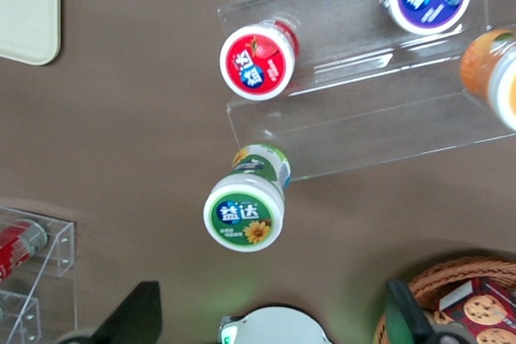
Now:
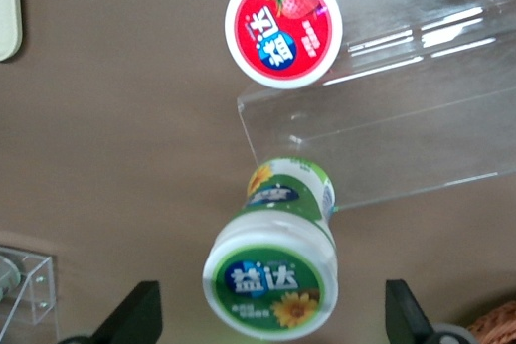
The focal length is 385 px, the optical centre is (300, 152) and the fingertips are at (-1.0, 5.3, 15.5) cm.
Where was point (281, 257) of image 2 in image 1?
[249, 199]
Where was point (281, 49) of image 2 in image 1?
[255, 76]
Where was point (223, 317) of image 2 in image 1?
[215, 237]
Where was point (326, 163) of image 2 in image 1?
[285, 148]
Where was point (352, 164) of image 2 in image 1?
[302, 149]
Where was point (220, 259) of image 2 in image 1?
[213, 200]
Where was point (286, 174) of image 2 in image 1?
[257, 154]
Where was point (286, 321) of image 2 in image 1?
[252, 239]
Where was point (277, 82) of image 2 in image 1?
[252, 95]
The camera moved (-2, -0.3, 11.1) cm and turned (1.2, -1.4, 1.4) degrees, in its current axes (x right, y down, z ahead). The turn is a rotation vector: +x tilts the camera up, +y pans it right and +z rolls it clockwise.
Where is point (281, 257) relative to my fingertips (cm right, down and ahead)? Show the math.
Same point in image 1: (249, 199)
Lens distortion: small
Corrected for the turn = (249, 199) rotated by (-1.2, 1.4, -1.4) degrees = (260, 208)
Parallax in y = 208 - 257 = -49 px
Pixels from centre = 208 - 152 = 56 px
Depth = (focal length × move down - pixels from centre × move ahead) / parallax = (385 × (-0.3) - 56 × 11.1) / (-49) = (-115.5 - 621.6) / (-49) = -737.1 / (-49) = 15.0 cm
Right of the camera = (x - centre x) × depth / focal length = (281 - 300) × 15.0 / 385 = -0.7 cm
Down from the camera = (y - centre y) × depth / focal length = (257 - 152) × 15.0 / 385 = 4.1 cm
From the fingertips = (right, down, depth) - fingertips = (-0.7, 4.1, 15.0) - (-1.0, 5.3, 15.5) = (0.3, -1.2, -0.5) cm
Between the fingers? maybe
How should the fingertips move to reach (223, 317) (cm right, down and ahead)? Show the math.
Same point in image 1: (215, 237)
Lens distortion: small
Corrected for the turn = (215, 237) rotated by (-1.2, 1.4, -1.4) degrees = (227, 247)
Parallax in y = 247 - 317 = -70 px
Pixels from centre = 247 - 152 = 95 px
Depth = (focal length × move down - pixels from centre × move ahead) / parallax = (385 × (-0.3) - 95 × 11.1) / (-70) = (-115.5 - 1054.5) / (-70) = -1170 / (-70) = 16.7 cm
Right of the camera = (x - centre x) × depth / focal length = (223 - 300) × 16.7 / 385 = -3.3 cm
Down from the camera = (y - centre y) × depth / focal length = (317 - 152) × 16.7 / 385 = 7.2 cm
From the fingertips = (right, down, depth) - fingertips = (-3.3, 7.2, 16.7) - (-1.0, 5.3, 15.5) = (-2.3, 1.9, 1.2) cm
Between the fingers? no
